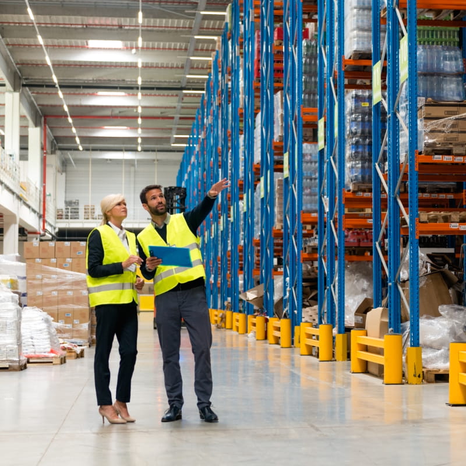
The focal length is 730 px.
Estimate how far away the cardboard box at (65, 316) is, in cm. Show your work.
Edge pixels: (65, 305), (65, 324)
Physical size ≈ 31.2 cm
Size in the image = 324 - 305 = 19 px
Distance from the camera = focal length × physical size / size in the image = 730 × 31.2 / 19 = 1198.7 cm
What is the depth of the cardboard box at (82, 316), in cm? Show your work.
Edge pixels: (81, 306), (81, 324)
Physical size ≈ 29.7 cm
Size in the image = 324 - 306 = 18 px
Distance from the camera = focal length × physical size / size in the image = 730 × 29.7 / 18 = 1204.5 cm
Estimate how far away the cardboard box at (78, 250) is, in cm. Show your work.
Edge pixels: (78, 241), (78, 257)
Physical size ≈ 28.4 cm
Size in the image = 257 - 241 = 16 px
Distance from the camera = focal length × physical size / size in the image = 730 × 28.4 / 16 = 1295.8 cm
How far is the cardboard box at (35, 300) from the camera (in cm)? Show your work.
Edge pixels: (34, 289), (34, 307)
Physical size ≈ 27.7 cm
Size in the image = 307 - 289 = 18 px
Distance from the camera = focal length × physical size / size in the image = 730 × 27.7 / 18 = 1123.4 cm
